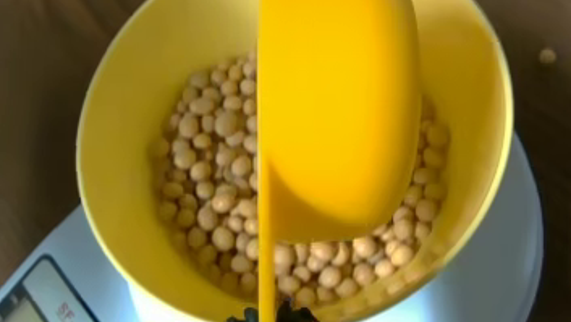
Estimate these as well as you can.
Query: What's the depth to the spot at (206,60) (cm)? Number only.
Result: 18.8
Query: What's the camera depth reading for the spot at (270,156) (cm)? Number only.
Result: 9.0
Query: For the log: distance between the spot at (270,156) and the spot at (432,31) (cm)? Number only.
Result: 8.4
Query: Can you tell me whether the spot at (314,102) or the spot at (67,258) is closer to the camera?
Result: spot at (314,102)
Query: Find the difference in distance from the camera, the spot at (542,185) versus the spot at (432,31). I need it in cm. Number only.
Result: 5.2
